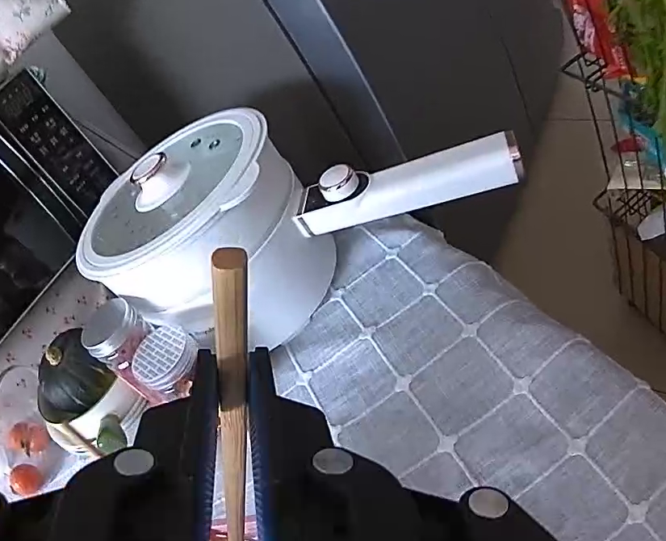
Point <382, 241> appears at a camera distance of 53.2 cm.
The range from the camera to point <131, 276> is 40.0 cm.
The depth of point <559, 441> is 31.3 cm.
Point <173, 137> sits 53.6 cm from the camera.
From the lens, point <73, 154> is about 58.2 cm away.
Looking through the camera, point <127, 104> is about 84.0 cm away.
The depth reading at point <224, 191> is 39.2 cm.
